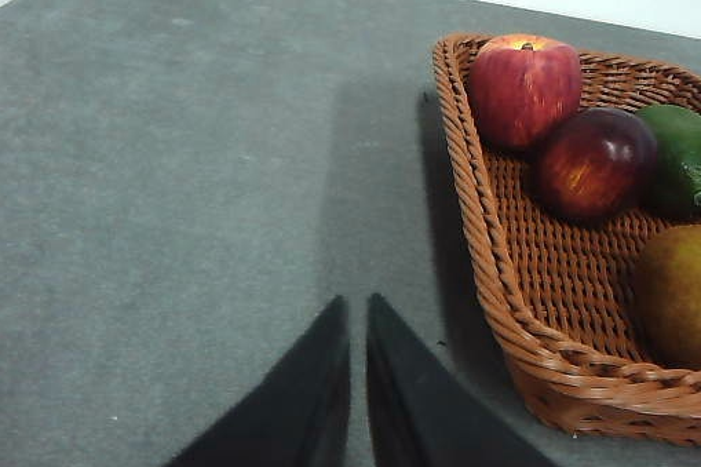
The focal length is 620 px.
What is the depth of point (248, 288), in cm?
28.2
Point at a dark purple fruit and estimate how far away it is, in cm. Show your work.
Location: (592, 160)
Opposite edges: (571, 115), (616, 213)
Apparent size = √((616 − 571)² + (213 − 115)²) = 108 px
Physical size ≈ 5.7 cm
Distance from the camera = focal length × physical size / apparent size = 620 × 5.7 / 108 = 32.7 cm
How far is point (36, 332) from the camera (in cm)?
24.4
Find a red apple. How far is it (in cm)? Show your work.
Location: (524, 88)
Opposite edges: (525, 35), (525, 149)
Apparent size = 149 − 35 = 114 px
Physical size ≈ 7.1 cm
Distance from the camera = focal length × physical size / apparent size = 620 × 7.1 / 114 = 38.6 cm
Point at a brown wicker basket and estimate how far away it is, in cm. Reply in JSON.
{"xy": [555, 364], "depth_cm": 19.6}
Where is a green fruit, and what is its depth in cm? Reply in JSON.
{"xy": [689, 154], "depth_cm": 34.3}
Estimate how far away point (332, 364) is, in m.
0.093
